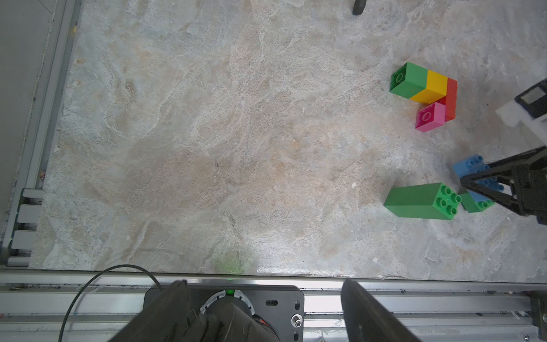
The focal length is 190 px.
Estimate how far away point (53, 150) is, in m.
0.232
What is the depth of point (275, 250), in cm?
26.2
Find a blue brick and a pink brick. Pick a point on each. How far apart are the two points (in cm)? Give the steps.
Blue brick: at (471, 165), depth ≈ 30.4 cm
Pink brick: at (430, 116), depth ≈ 30.4 cm
Difference across the image ≈ 9.8 cm
Depth difference = 30.4 − 30.4 = 0.0 cm
Straight-line distance = √(difference across the image² + depth difference²) = √(9.8² + 0.0²) = 9.8 cm
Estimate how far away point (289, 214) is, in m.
0.270
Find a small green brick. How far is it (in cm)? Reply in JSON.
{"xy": [473, 207], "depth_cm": 30.6}
